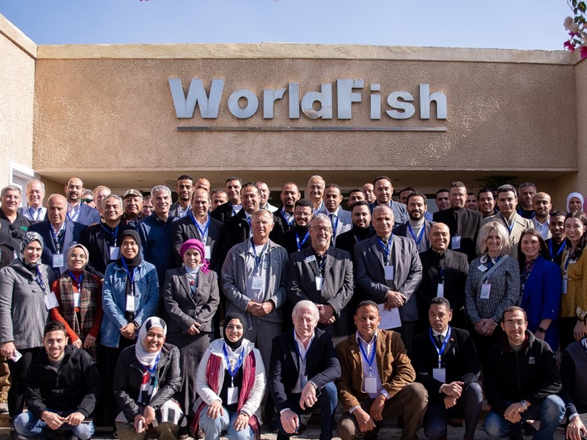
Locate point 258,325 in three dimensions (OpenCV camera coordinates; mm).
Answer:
(-341, 1046, 6338)

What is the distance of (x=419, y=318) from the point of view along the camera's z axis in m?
6.50

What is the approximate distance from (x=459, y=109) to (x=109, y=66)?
5.53 metres

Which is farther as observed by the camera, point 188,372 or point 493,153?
point 493,153

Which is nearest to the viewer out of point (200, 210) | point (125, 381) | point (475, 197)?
point (125, 381)

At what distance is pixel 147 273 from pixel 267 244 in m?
1.23

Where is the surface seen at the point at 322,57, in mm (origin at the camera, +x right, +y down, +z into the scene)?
(469, -2548, 10342)

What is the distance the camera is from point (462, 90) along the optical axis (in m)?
10.3

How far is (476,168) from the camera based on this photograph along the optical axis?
1025 centimetres

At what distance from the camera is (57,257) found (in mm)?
7013

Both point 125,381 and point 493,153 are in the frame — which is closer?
point 125,381

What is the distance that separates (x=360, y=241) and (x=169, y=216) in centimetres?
229

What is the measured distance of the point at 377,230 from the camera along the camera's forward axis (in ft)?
21.3

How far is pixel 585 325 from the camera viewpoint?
5860 millimetres

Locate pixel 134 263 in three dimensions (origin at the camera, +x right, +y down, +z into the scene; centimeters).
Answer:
(-156, 44, 646)

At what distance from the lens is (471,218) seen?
24.2ft

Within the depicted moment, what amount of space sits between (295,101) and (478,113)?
2.93m

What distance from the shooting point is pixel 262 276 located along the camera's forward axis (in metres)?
6.37

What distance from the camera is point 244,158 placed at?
10346 millimetres

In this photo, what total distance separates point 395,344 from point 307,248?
51.8 inches

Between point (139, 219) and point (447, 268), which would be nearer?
point (447, 268)

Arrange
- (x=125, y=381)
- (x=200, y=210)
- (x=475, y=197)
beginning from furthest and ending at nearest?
(x=475, y=197) > (x=200, y=210) > (x=125, y=381)

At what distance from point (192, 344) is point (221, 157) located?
4746 mm
